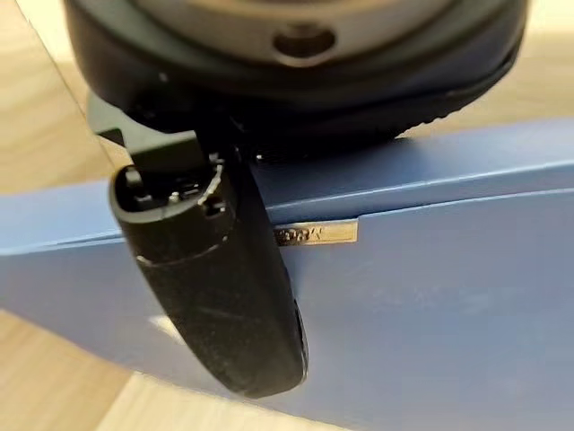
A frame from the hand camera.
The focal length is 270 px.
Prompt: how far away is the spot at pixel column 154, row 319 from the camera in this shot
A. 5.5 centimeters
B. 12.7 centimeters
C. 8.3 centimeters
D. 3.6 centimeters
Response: B. 12.7 centimeters

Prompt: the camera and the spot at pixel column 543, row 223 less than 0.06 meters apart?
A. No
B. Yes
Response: A. No

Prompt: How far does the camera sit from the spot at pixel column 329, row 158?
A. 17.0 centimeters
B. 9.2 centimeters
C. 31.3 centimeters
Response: B. 9.2 centimeters

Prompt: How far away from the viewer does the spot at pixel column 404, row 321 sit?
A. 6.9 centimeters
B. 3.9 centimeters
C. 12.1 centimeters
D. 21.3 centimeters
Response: C. 12.1 centimeters

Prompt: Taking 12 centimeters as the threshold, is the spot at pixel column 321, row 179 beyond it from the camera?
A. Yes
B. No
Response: B. No

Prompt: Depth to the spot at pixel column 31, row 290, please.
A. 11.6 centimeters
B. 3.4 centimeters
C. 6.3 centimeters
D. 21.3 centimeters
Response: A. 11.6 centimeters

